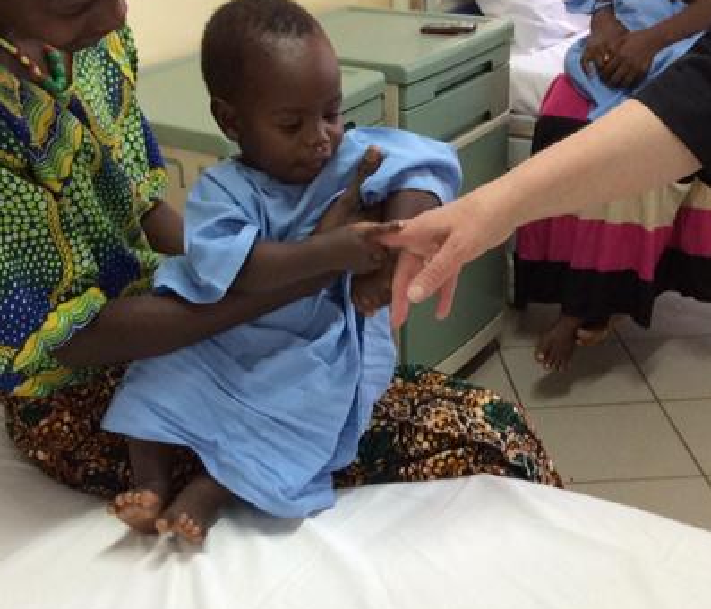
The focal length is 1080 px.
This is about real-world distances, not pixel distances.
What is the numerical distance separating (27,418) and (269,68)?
0.57 m

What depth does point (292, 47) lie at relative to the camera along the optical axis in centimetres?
139

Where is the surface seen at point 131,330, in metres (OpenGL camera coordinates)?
(-0.27, -0.03, -1.29)

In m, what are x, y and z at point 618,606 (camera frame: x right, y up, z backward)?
(0.28, -0.33, -1.17)

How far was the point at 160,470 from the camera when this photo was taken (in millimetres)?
1372

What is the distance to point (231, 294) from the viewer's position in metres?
1.32

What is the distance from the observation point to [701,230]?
2956 millimetres

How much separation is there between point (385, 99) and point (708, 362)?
1.31 m

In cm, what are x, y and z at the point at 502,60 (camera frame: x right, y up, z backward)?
(39, 65, -284)

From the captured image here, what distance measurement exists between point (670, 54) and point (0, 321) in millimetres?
2149

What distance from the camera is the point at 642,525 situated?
1.30 meters

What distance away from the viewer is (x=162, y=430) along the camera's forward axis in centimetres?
133

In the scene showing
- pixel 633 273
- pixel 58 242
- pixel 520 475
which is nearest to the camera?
pixel 58 242

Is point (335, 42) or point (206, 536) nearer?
point (206, 536)

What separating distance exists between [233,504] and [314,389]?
19 centimetres

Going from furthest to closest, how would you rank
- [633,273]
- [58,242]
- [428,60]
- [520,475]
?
[633,273] → [428,60] → [520,475] → [58,242]

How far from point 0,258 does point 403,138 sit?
582 millimetres

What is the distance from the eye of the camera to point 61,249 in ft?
4.09

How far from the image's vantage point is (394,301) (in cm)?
129

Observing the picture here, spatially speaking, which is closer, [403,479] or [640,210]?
[403,479]

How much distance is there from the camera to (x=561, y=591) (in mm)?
1207

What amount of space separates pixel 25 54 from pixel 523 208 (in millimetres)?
596

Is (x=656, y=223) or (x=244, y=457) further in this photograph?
(x=656, y=223)
